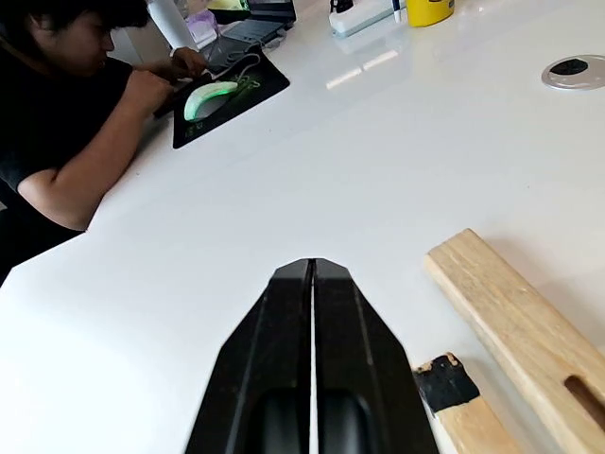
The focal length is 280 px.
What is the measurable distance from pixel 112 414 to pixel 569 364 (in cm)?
29.1

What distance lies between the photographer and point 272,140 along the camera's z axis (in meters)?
0.391

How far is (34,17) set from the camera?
18.81 inches

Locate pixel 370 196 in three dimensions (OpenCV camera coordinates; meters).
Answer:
(0.056, -0.047, 0.260)

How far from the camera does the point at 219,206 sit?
340mm

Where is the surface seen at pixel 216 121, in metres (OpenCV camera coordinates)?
(-0.165, -0.225, 0.511)

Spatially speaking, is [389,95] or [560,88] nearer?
[560,88]

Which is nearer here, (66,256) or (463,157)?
(463,157)

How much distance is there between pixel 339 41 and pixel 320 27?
0.130 m

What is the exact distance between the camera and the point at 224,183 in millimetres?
370

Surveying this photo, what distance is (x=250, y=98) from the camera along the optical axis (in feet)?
1.684

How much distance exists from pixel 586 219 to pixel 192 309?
29.7cm

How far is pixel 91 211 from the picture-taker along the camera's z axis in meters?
0.488

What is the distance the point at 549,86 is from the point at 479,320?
24.8cm

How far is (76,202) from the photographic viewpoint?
47.2 centimetres

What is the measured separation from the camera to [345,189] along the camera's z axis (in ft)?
0.909

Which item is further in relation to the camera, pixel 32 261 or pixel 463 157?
pixel 32 261

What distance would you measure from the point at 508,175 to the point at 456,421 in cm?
18.0

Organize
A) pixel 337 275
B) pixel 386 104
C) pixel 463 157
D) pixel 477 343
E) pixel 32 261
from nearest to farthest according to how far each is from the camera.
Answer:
pixel 337 275 < pixel 477 343 < pixel 463 157 < pixel 386 104 < pixel 32 261

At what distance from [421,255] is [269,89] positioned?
444mm

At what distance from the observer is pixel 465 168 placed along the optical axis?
0.780 feet

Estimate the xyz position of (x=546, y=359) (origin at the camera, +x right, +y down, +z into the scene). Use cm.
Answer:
(10.9, 5.1, 13.1)

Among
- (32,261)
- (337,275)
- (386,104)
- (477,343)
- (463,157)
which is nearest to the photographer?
(337,275)
